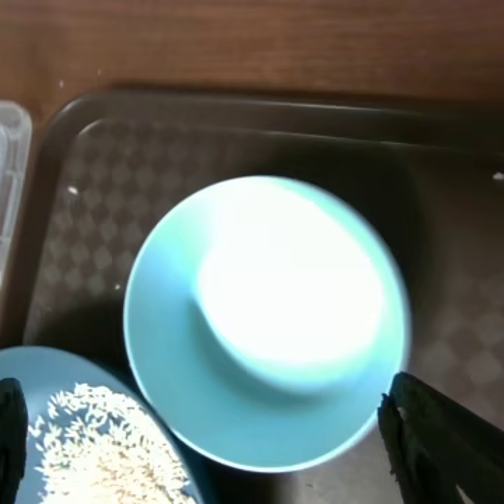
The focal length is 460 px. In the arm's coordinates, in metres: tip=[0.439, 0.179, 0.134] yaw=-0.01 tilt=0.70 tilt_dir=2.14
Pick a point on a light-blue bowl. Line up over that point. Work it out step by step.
Light-blue bowl: pixel (265, 429)
Spot straight below the gripper: (318, 359)
Gap right in the picture ≈ -0.021 m
Gap up in the picture ≈ -0.030 m
Picture right, in the arm's axes = (cos(yaw), sin(yaw)) = (cos(-0.01), sin(-0.01)) = (1.000, -0.010)
Picture up, in the arm's axes = (-sin(yaw), cos(yaw)) = (0.010, 1.000)
Move = gap right × picture right + gap up × picture up = -0.021 × (1.000, -0.010) + (-0.030) × (0.010, 1.000) = (-0.021, -0.030) m
New position = tip + move = (0.439, 0.179) + (-0.021, -0.030) = (0.418, 0.149) m
Length of the move = √((-0.021)² + (-0.030)²) = 0.037 m
Lined up to begin with (within 0.02 m)? 0.037 ≥ 0.02, so no
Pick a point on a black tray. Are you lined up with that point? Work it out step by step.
Black tray: pixel (489, 196)
Spot straight below the gripper: (318, 359)
Gap right in the picture ≈ 0.075 m
Gap up in the picture ≈ 0.072 m
Picture right, in the arm's axes = (cos(yaw), sin(yaw)) = (cos(-0.01), sin(-0.01)) = (1.000, -0.010)
Picture up, in the arm's axes = (-sin(yaw), cos(yaw)) = (0.010, 1.000)
Move = gap right × picture right + gap up × picture up = 0.075 × (1.000, -0.010) + 0.072 × (0.010, 1.000) = (0.076, 0.071) m
New position = tip + move = (0.439, 0.179) + (0.076, 0.071) = (0.515, 0.250) m
Length of the move = √(0.076² + 0.071²) = 0.104 m
Lined up (within 0.02 m)? 0.104 ≥ 0.02, so no
